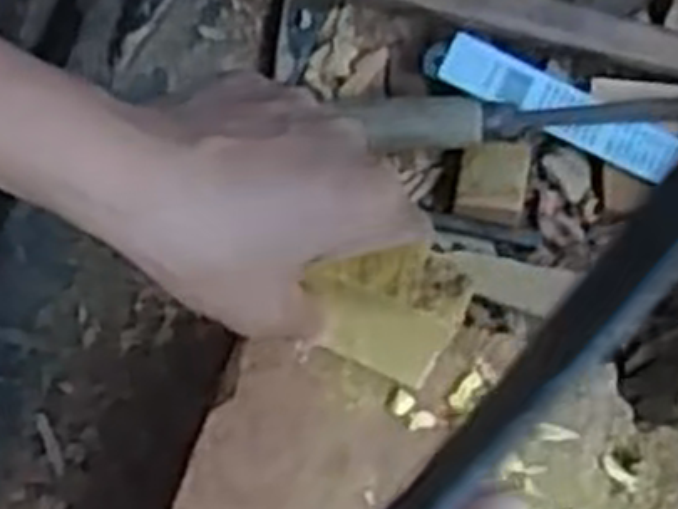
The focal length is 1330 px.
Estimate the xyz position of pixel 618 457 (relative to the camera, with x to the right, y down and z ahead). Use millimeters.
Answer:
(111, 81, 537)

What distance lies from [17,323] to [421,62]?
0.250 m

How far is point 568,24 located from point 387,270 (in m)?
0.311

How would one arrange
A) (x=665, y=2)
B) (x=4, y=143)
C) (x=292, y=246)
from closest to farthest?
(x=4, y=143) → (x=292, y=246) → (x=665, y=2)

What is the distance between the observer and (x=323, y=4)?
706 millimetres

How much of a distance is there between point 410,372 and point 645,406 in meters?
0.142

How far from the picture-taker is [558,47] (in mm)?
707

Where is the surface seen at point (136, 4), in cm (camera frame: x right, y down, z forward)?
(-10.8, -13.4, 70.4)

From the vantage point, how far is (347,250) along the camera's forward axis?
42.5 cm

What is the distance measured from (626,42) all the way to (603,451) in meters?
0.262

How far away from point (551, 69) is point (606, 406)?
0.792 ft

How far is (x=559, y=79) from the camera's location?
0.707m

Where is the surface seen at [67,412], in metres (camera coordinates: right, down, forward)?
(-0.136, 0.079, 0.657)

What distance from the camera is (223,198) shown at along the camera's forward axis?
0.394 meters

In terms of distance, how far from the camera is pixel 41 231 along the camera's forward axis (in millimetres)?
681

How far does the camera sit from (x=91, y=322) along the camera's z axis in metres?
0.670

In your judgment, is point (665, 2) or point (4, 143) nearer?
point (4, 143)

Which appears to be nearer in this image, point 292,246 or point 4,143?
point 4,143

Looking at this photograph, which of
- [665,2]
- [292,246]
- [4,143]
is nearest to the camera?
[4,143]

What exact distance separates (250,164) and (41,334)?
301 millimetres

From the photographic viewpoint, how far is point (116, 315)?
0.670 m

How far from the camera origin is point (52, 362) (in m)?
0.663
